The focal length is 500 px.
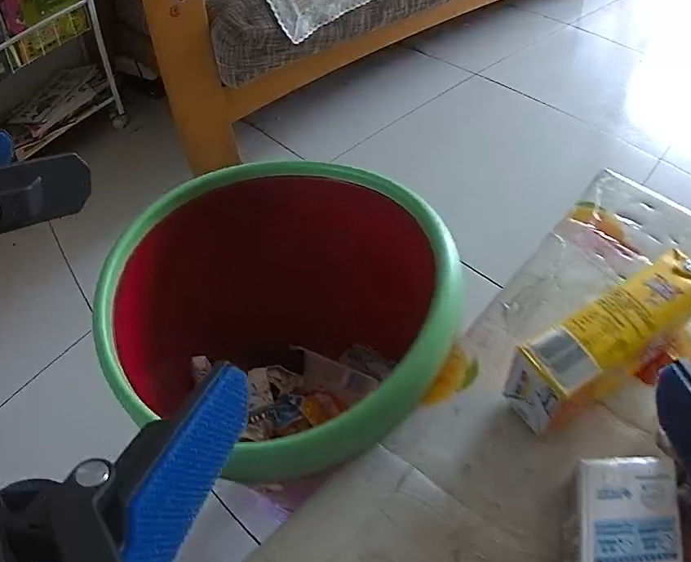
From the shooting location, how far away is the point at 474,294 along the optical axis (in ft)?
2.814

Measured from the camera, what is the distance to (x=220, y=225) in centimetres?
40.6

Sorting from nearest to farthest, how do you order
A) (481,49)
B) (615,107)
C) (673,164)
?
(673,164), (615,107), (481,49)

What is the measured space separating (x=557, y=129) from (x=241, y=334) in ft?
3.275

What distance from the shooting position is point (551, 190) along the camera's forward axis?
995 mm

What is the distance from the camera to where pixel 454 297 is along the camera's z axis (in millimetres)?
280

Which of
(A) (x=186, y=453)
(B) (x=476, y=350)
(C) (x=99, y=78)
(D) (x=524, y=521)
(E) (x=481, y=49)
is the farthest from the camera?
(E) (x=481, y=49)

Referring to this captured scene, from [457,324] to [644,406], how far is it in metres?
0.126

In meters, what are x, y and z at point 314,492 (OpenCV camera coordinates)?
(-0.021, 0.116, 0.260)

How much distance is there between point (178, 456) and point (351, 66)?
147.9cm

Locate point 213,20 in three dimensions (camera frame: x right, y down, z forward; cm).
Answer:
(-28.5, -49.7, 87.6)

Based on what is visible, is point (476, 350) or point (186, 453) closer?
point (186, 453)

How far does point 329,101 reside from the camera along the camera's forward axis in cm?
128.9

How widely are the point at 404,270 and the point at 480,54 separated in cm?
129.6

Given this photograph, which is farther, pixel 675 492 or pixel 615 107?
pixel 615 107

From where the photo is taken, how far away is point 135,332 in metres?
0.341

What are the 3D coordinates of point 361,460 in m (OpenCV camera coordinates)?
(0.006, 0.099, 0.266)

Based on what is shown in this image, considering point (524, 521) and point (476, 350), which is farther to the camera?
point (476, 350)

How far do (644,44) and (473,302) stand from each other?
1.351 metres

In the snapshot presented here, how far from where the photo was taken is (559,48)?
1410 mm

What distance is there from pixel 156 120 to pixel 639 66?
1534mm

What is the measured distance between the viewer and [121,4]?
4.032ft

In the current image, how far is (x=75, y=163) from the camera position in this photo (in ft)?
0.425
